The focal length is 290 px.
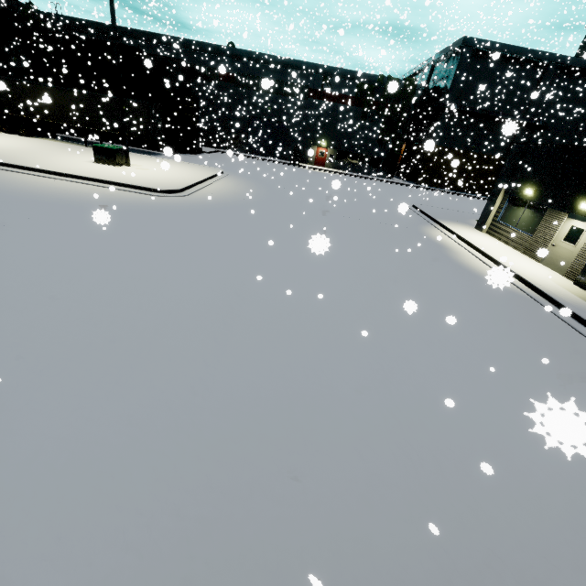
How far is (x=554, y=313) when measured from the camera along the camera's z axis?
9.45 m

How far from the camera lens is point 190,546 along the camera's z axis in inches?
116

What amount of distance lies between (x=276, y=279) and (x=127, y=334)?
13.6 ft

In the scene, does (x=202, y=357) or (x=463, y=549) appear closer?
(x=463, y=549)

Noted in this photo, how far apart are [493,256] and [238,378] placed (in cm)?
1347

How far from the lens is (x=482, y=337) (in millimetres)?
7484

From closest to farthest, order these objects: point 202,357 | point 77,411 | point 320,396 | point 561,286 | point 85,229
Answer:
point 77,411, point 320,396, point 202,357, point 85,229, point 561,286

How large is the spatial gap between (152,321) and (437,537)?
564 cm

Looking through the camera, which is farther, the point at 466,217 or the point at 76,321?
the point at 466,217

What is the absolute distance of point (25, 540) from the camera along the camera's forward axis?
2.78 meters

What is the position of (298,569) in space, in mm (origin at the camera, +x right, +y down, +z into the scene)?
(50, 2747, 2916)

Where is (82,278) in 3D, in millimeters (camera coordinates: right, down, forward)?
(-4942, -334, 6891)

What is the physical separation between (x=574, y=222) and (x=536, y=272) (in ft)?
8.81

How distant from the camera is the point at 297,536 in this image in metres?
3.16

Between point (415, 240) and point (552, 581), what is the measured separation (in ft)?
44.3

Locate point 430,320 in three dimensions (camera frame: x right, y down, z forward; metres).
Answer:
(3.69, 0.72, 7.84)

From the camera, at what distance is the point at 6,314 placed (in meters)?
5.43

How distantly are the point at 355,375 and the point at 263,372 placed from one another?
1736 millimetres

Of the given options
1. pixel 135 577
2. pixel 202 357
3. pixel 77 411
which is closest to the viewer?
pixel 135 577

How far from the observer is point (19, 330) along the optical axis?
5148 mm

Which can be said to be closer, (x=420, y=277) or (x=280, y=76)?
(x=420, y=277)

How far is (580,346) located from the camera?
7.90 metres

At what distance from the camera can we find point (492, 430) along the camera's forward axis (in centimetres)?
485
